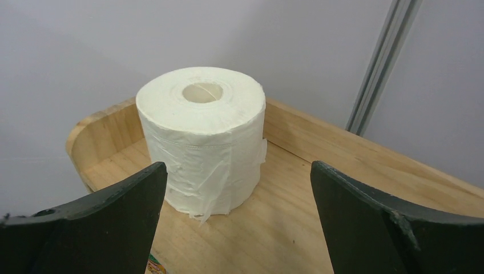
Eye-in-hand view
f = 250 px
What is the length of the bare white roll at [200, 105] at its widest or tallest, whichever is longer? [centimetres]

About 14.2 centimetres.

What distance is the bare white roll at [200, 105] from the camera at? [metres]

About 0.196 metres.

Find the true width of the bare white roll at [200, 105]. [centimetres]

About 9.6 centimetres.

